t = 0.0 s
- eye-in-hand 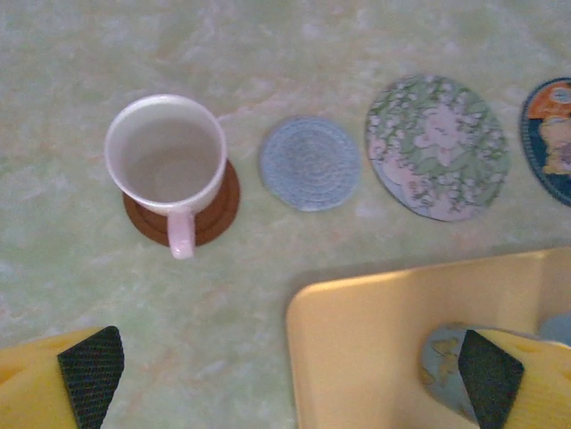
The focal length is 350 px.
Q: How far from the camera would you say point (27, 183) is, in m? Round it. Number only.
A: 0.32
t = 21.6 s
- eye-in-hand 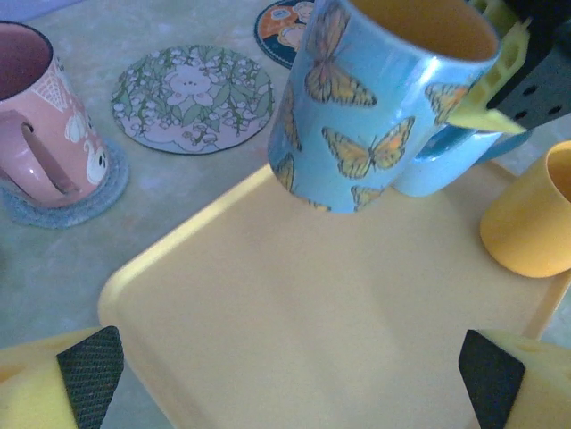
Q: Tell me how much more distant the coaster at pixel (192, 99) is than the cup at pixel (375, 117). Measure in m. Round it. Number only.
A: 0.24
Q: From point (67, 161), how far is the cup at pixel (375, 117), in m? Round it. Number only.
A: 0.24
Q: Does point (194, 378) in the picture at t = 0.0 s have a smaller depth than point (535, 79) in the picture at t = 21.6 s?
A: no
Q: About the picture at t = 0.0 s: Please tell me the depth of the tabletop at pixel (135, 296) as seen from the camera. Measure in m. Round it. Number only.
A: 0.32
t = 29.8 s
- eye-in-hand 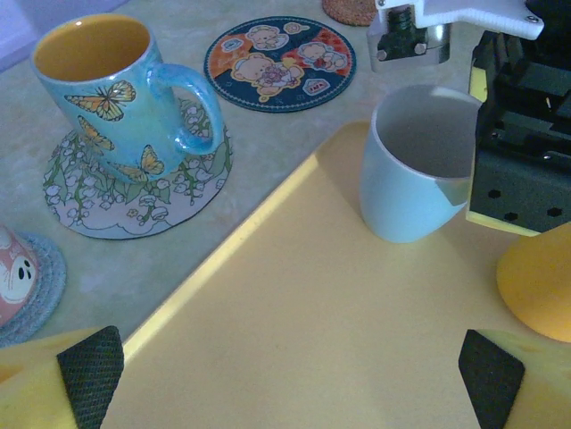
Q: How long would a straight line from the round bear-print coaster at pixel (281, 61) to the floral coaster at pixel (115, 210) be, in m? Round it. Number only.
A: 0.26
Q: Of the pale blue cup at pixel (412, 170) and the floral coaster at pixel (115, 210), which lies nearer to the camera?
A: pale blue cup
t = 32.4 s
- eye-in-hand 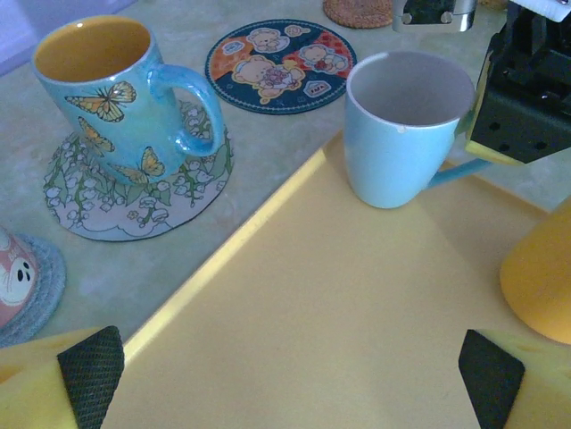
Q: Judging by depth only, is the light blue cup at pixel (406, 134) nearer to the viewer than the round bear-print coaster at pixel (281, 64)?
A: yes
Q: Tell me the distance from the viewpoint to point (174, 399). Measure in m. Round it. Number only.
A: 0.23
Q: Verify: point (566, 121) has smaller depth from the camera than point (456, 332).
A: yes
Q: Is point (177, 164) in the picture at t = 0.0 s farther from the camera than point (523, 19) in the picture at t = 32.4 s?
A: yes
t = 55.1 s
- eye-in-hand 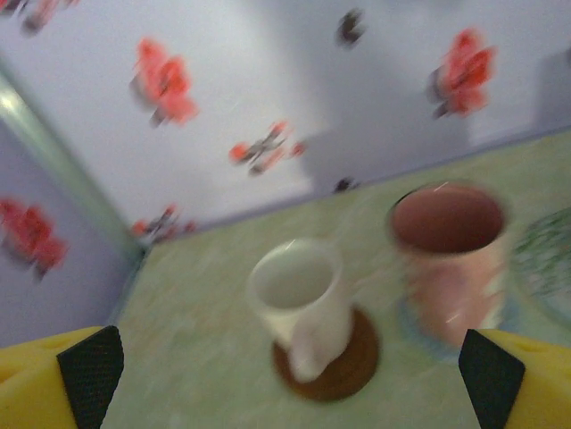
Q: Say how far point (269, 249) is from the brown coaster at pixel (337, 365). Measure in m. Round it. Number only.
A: 0.22
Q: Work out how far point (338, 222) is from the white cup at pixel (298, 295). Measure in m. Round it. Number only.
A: 0.20
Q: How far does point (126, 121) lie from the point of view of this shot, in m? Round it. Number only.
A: 0.53
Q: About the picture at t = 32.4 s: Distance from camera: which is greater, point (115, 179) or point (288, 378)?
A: point (115, 179)
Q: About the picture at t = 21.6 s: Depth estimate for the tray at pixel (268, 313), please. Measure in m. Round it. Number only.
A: 0.28
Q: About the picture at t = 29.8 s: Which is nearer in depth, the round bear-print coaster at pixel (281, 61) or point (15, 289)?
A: point (15, 289)
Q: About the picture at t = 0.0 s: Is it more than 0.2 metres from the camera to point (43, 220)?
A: yes
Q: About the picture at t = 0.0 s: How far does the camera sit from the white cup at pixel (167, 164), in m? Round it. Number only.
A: 0.35
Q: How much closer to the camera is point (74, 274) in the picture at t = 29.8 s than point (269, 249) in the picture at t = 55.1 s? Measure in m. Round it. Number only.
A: 0.23
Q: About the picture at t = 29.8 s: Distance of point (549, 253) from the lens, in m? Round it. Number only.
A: 0.21
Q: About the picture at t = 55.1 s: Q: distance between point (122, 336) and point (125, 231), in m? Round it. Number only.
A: 0.23
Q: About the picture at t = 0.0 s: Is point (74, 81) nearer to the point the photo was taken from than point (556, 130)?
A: yes
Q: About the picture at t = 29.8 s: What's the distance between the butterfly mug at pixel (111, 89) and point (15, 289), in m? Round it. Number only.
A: 0.16
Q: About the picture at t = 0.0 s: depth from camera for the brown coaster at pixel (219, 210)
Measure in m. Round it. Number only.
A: 0.34
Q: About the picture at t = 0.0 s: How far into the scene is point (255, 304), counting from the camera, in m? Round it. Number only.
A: 0.34
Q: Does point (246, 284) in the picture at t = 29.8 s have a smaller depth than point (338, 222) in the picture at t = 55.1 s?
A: yes
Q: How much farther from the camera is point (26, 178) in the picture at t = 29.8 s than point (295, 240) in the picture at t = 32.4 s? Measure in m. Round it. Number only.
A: 0.04
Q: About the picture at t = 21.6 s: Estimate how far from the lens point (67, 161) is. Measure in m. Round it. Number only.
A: 0.27
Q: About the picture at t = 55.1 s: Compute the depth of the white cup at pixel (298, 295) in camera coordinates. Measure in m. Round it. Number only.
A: 0.33
